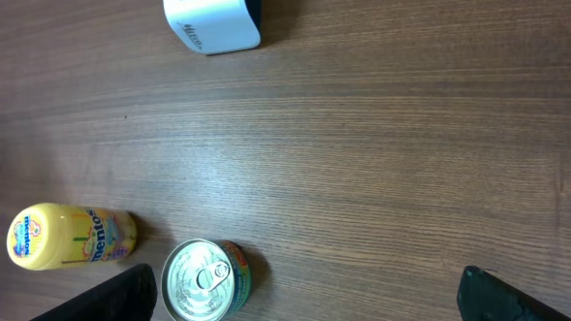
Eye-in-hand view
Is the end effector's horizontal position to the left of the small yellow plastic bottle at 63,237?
no

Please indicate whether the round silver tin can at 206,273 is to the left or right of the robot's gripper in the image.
left

